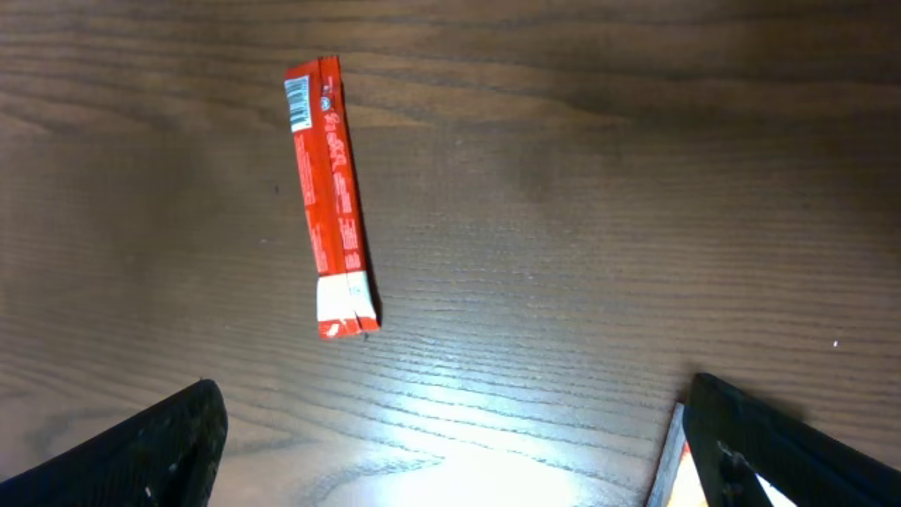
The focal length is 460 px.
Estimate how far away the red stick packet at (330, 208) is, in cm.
26.1
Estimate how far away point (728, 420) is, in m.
0.082
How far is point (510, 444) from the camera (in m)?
0.235
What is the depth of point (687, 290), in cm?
21.4
